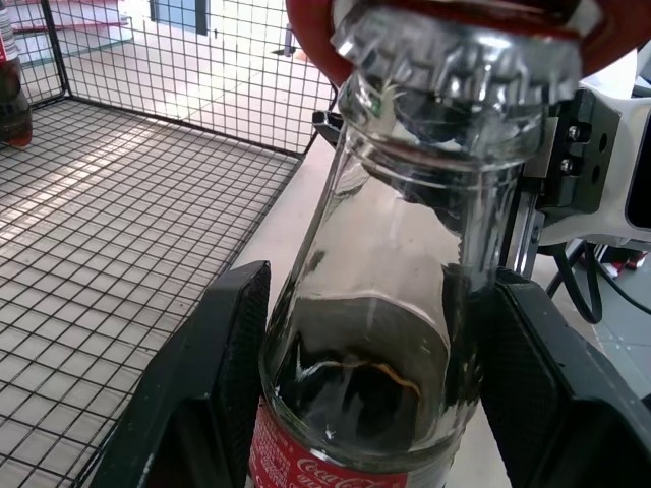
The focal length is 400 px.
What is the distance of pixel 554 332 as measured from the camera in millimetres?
68

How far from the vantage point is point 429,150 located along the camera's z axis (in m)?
0.07

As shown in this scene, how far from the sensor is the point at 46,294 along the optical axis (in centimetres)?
22.0

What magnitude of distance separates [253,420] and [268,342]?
0.02m

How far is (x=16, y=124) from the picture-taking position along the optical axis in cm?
31.0

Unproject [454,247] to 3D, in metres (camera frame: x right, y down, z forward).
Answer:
(0.023, 0.000, 0.074)

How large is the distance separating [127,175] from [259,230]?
4.91 inches

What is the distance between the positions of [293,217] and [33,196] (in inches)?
7.29

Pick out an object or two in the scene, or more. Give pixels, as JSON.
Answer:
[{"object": "crown cap", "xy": [458, 52]}]

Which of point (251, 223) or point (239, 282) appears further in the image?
point (251, 223)

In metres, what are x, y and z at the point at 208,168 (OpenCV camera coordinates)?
(-0.103, -0.068, 0.354)

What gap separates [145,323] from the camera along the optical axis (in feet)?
0.70

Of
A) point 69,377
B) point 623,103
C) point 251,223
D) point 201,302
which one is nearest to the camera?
point 201,302

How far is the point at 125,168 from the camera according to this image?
1.089 ft

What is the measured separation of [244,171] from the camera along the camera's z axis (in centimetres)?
35.9

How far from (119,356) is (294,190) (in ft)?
0.64

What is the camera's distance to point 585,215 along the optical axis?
15.0cm

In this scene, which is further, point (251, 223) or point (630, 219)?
point (251, 223)
